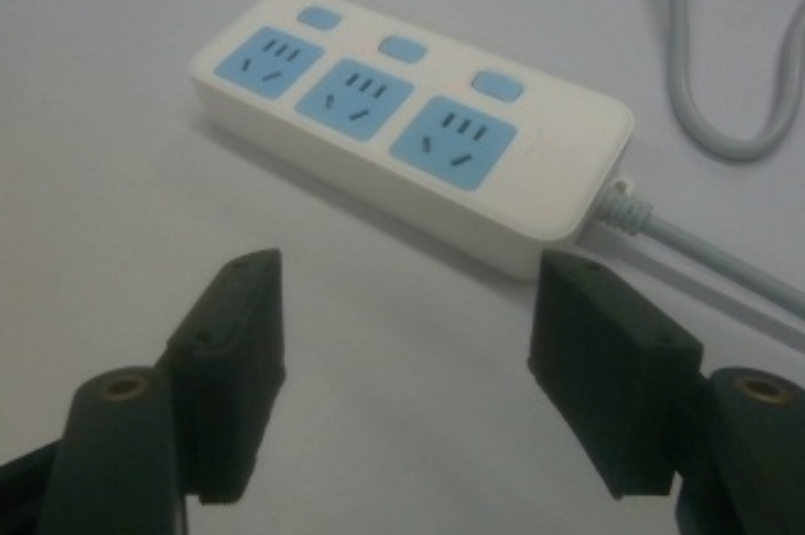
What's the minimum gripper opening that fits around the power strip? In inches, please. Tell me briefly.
About 2.9 in, judging by the image.
